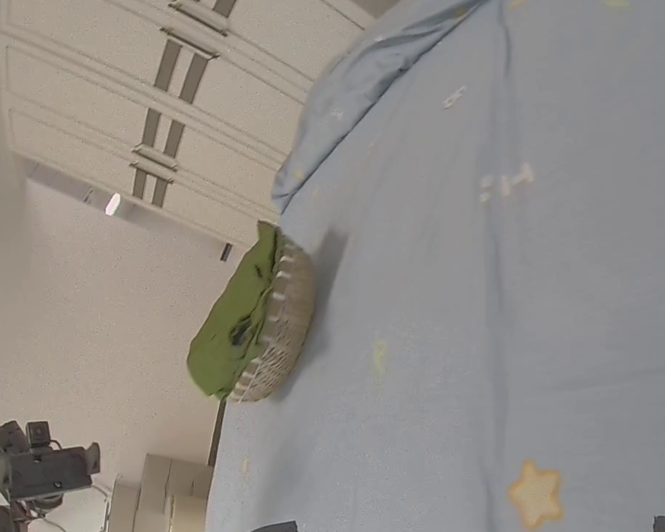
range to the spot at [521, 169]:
28.8 cm.
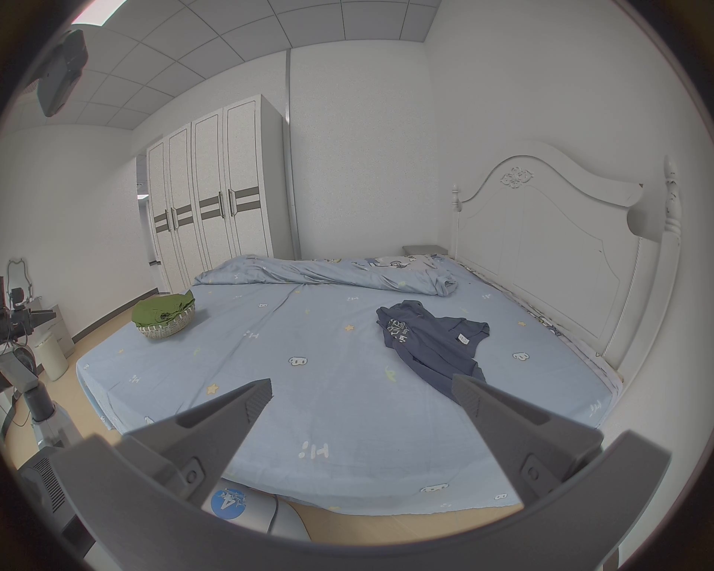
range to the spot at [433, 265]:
113.1 cm.
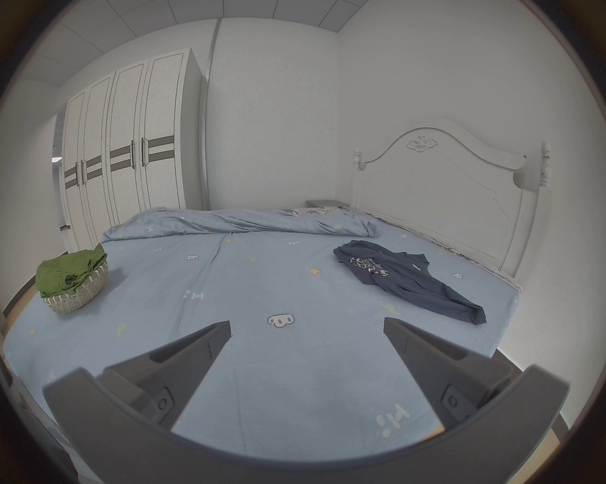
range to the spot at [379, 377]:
19.5 cm.
